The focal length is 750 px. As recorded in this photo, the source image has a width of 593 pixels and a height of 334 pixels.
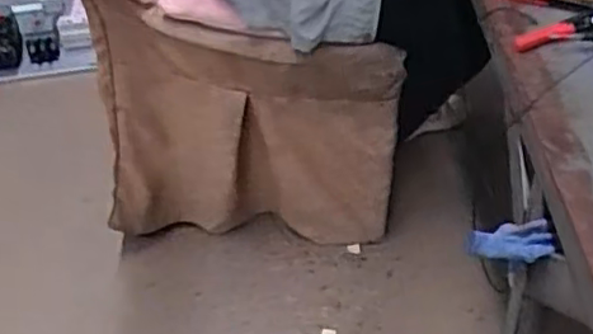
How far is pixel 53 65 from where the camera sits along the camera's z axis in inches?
74.69

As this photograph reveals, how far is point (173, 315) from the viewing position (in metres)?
1.395

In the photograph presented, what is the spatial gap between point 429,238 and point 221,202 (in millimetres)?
404

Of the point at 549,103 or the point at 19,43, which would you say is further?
the point at 19,43

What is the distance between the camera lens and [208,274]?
55.26 inches

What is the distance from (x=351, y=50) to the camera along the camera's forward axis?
3.868 ft

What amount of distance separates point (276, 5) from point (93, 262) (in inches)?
26.82

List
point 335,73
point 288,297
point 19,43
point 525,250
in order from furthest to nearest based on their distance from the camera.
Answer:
1. point 19,43
2. point 288,297
3. point 335,73
4. point 525,250

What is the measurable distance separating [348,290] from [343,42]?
46.0 cm

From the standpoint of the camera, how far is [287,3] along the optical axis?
3.824 feet

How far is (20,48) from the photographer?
6.232 ft

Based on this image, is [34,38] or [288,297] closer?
[288,297]

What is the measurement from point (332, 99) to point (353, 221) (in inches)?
10.85

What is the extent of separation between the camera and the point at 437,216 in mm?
1449

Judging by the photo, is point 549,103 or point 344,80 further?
point 344,80

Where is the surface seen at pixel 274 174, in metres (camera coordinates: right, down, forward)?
(-0.037, 0.014, 1.376)

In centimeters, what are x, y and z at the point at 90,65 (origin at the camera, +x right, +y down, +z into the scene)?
(-48.1, -24.0, 186.2)

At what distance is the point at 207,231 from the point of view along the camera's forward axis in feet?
4.836

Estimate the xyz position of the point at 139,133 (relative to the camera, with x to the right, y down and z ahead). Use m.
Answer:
(-0.274, -0.058, 1.373)

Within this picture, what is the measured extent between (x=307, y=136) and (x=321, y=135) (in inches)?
1.06

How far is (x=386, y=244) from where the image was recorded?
1.449 meters

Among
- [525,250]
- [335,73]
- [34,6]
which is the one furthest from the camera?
[34,6]

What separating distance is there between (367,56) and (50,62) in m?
1.004
